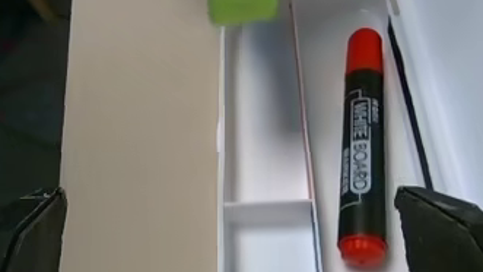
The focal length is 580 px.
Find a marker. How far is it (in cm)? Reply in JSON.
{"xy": [362, 205], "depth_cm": 21.3}
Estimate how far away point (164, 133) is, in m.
0.279
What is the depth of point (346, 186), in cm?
22.1
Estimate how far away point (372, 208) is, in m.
0.212
